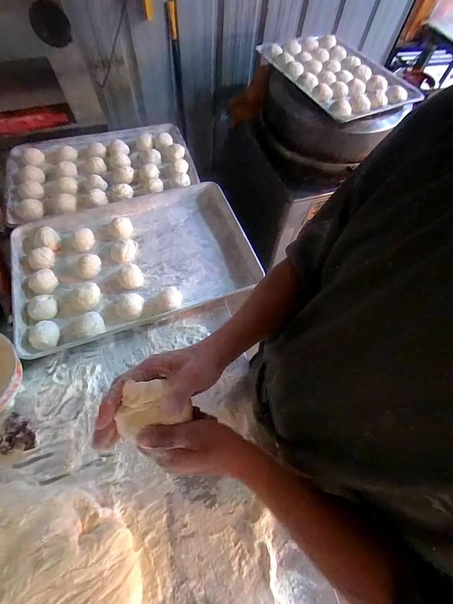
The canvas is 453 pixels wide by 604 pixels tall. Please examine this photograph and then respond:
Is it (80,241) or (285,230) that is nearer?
(80,241)

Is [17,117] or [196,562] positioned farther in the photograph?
[17,117]

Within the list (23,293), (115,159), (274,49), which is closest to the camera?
(23,293)

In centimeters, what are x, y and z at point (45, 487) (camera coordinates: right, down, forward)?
(-33.8, 34.6, 51.4)

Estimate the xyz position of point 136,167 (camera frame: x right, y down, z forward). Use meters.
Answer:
(-0.317, -0.472, 0.967)

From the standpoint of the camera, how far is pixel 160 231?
0.82m

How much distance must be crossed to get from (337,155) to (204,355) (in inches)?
40.22

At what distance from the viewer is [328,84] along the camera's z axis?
3.135 feet

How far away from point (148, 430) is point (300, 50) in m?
1.41

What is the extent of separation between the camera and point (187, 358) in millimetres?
325

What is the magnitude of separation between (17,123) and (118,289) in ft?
2.50

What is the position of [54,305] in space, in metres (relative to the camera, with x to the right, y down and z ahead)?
(-0.424, 0.008, 0.682)

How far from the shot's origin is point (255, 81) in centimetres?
120.6

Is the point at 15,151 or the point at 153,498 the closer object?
the point at 153,498

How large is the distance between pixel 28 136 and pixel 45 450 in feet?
3.38

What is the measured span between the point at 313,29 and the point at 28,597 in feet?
6.82

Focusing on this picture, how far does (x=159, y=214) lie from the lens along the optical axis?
85.7 cm

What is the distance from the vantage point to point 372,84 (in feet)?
3.17

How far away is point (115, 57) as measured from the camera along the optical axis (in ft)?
4.08

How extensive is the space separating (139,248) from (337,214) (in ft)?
2.71

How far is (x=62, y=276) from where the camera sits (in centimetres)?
75.4

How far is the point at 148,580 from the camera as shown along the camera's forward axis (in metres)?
0.47

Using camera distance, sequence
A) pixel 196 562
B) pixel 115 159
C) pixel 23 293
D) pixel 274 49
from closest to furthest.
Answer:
pixel 196 562, pixel 23 293, pixel 115 159, pixel 274 49
